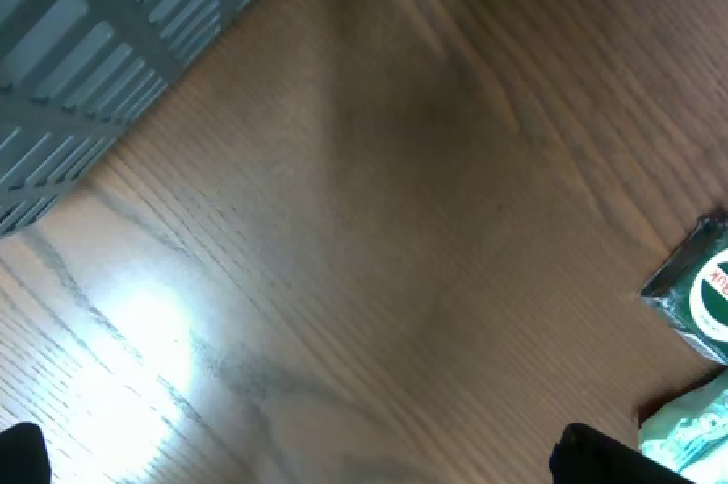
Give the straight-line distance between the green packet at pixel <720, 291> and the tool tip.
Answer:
approx 318 mm
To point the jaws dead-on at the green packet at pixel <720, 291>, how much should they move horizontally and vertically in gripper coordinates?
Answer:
244 mm right / 69 mm down
